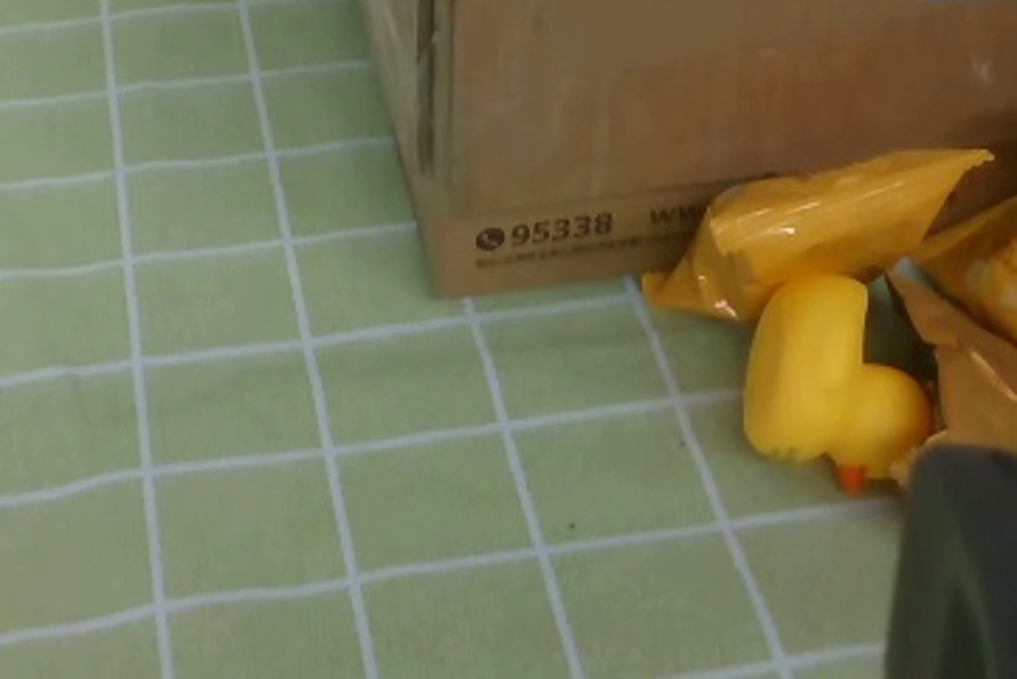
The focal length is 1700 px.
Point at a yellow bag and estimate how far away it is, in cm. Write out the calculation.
Position in the image: (846, 221)
Opposite edges: (646, 293), (989, 157)
Span in pixels = sqrt((989 - 646)^2 + (293 - 157)^2) = 369 px
Real span: about 10.4 cm
Depth = focal length * real span / span in pixels = 1700 * 10.4 / 369 = 47.9 cm
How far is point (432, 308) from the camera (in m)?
0.498
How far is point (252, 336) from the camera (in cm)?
49.1
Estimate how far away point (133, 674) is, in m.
0.410
